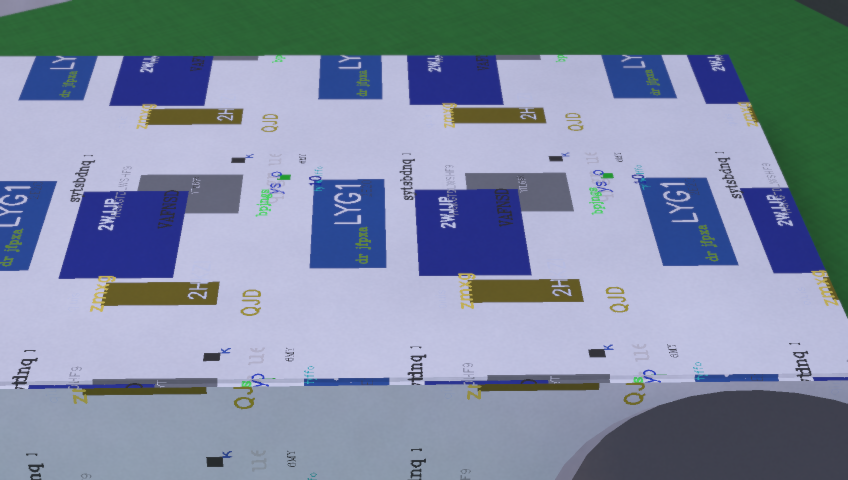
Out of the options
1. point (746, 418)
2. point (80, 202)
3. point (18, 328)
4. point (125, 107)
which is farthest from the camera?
point (125, 107)

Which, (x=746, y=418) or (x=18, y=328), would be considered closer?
(x=746, y=418)

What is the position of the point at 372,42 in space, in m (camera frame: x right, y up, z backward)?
(-0.016, 0.062, -0.474)

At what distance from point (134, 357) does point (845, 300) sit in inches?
6.84

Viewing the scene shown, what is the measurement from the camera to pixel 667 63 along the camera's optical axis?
1.285 ft

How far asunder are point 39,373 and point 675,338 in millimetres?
122

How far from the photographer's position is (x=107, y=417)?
28.3cm

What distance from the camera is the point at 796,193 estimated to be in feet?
1.32

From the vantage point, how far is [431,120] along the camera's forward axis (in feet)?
1.20

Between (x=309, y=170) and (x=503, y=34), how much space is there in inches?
6.06

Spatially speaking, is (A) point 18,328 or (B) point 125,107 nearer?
(A) point 18,328

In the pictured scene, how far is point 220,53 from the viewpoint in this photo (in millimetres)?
466

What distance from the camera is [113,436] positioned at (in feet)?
0.94

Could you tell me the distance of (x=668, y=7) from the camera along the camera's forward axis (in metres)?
0.50

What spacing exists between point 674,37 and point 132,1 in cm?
17.8

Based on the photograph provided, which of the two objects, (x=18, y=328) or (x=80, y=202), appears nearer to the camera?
(x=18, y=328)

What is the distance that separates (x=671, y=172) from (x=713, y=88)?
4.5 centimetres

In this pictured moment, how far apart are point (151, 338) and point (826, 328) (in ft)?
0.43

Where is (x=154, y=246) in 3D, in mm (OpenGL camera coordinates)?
(-57, -1, -317)

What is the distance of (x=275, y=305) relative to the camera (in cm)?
30.0

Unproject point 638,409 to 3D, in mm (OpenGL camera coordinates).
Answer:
(41, -32, -287)

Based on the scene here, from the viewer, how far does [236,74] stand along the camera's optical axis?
0.38 metres

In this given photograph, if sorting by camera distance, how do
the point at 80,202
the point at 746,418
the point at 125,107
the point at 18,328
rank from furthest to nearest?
the point at 125,107 > the point at 80,202 > the point at 18,328 > the point at 746,418
